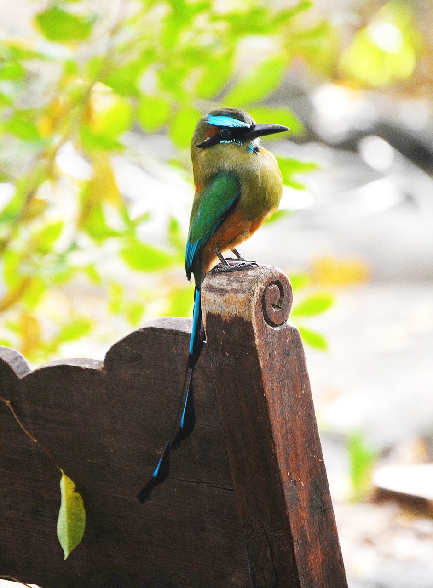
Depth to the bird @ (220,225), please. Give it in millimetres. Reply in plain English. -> The bird @ (220,225) has a depth from the camera of 765 mm.
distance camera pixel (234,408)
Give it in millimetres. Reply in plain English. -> The distance from the camera to pixel (234,408) is 642 mm.
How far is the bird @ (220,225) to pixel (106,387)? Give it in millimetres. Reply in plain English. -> The Euclidean distance from the bird @ (220,225) to pixel (106,387) measures 163 mm.
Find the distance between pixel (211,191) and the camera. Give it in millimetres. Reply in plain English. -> Seen from the camera, pixel (211,191) lies at a depth of 760 mm.
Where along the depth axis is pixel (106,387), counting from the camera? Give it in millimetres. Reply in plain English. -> Seen from the camera, pixel (106,387) lies at a depth of 681 mm.
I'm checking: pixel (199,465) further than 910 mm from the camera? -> no
